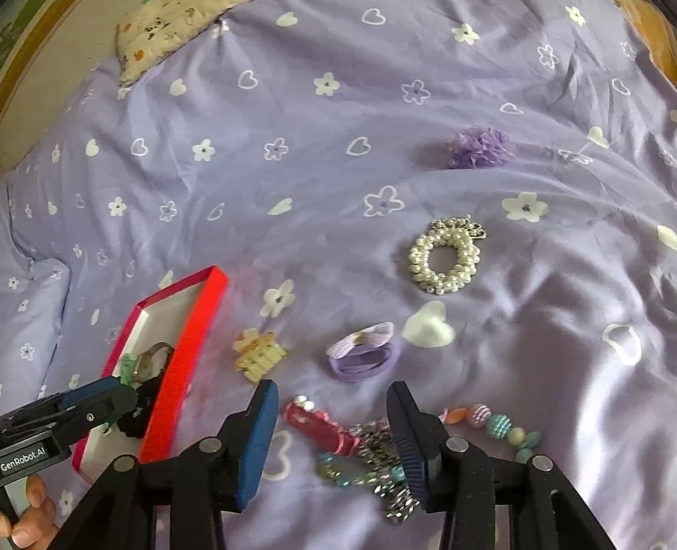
- How far away does the surface at 544,399 sit from the point where this was shot? Round it.
- 12 cm.
- How far away does the surface at 432,202 sit from the point where this was shot? Round it.
- 28 cm.
- How far away does the surface at 97,469 sit from the point where this was shot? Round it.
- 23 cm.
- How far away does the surface at 543,360 sit from the point where this was shot? Round it.
- 14 cm.
- How far away does the surface at 454,312 sit from the point where this was shot? Round it.
- 19 cm.
- How far away does the surface at 257,310 sit from the point where this was shot? Round it.
- 29 cm.
- Is the separation between the surface at 431,490 and the camera under 10 cm? Yes or no?
- Yes.
- Could you work out the distance between the surface at 454,312 and the surface at 97,469? Round it.
- 44 cm.
